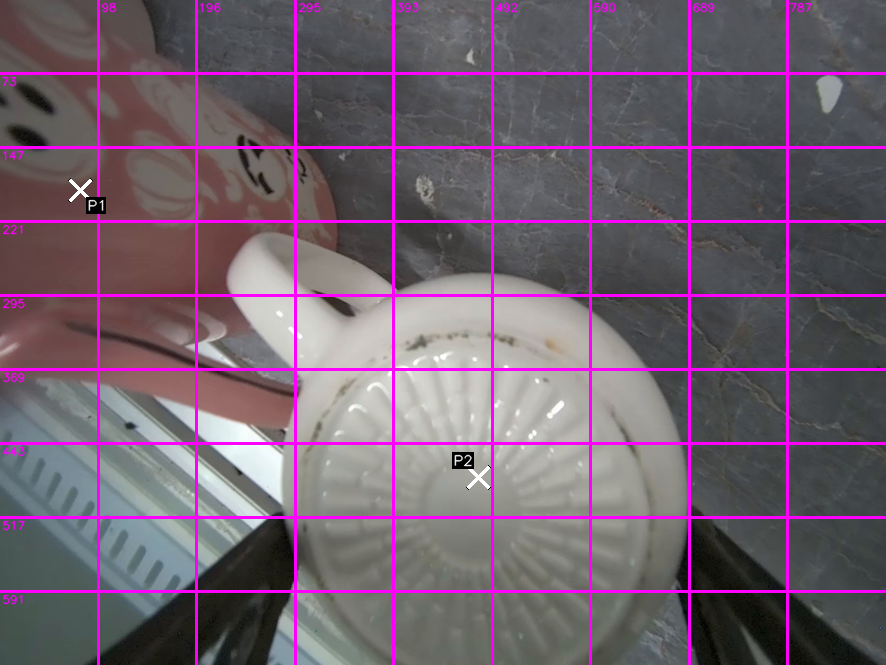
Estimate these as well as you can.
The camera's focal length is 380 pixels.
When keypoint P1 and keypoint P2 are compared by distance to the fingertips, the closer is keypoint P2.
